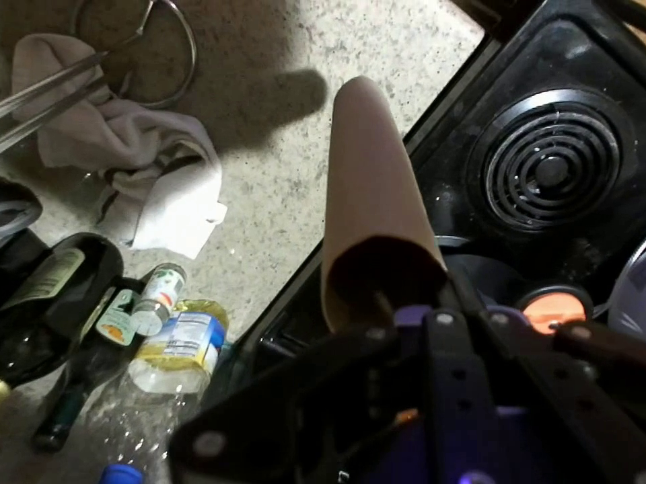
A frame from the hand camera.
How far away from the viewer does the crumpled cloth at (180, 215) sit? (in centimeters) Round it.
It's 62 centimeters away.
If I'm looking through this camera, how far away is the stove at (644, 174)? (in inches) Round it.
Maybe 22 inches.
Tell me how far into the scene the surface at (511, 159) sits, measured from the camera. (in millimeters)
Depth: 546 millimeters.
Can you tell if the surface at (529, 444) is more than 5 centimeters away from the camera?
Yes.
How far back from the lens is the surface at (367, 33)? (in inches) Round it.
Approximately 21 inches.
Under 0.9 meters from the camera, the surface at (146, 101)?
Yes.
